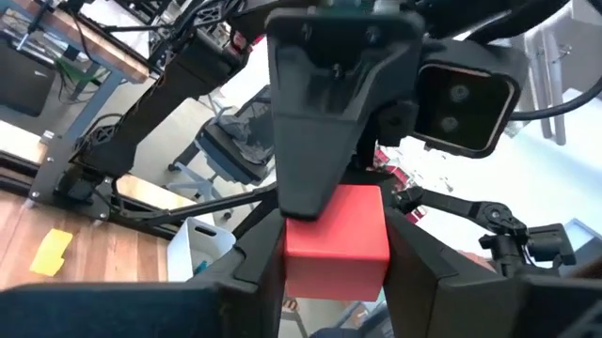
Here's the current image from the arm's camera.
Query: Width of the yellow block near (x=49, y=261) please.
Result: about 3.3 cm
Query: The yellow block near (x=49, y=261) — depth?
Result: about 45.0 cm
